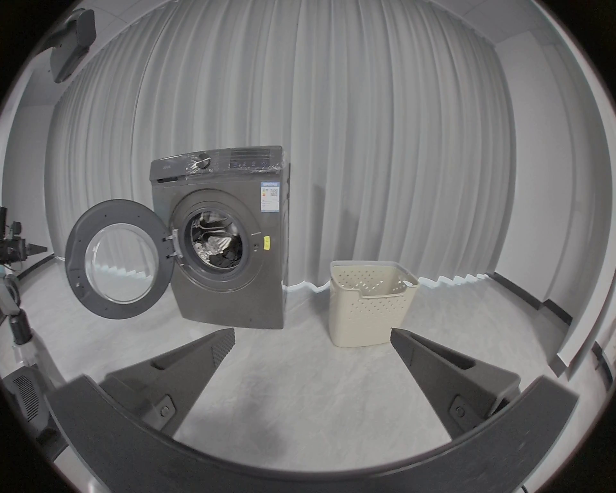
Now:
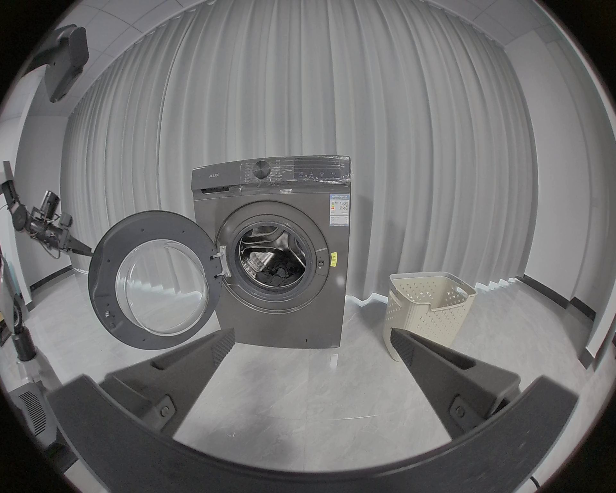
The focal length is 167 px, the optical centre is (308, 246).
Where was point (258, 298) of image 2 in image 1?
[205, 277]
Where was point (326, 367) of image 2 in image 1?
[267, 346]
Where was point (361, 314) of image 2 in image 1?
[313, 299]
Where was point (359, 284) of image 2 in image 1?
[314, 271]
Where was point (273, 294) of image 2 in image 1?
[219, 274]
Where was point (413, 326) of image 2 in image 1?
[346, 312]
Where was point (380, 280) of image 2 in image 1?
hidden
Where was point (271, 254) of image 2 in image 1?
[229, 239]
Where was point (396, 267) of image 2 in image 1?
[350, 255]
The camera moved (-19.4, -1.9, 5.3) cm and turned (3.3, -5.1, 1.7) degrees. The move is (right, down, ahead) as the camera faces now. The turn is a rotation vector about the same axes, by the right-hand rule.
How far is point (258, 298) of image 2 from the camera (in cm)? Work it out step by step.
Same point in image 1: (205, 277)
Lens distortion: too large to triangulate
Depth by eye ≈ 66.4 cm
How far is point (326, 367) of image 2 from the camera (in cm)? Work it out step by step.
Same point in image 1: (267, 346)
Lens distortion: too large to triangulate
Depth by eye ≈ 63.8 cm
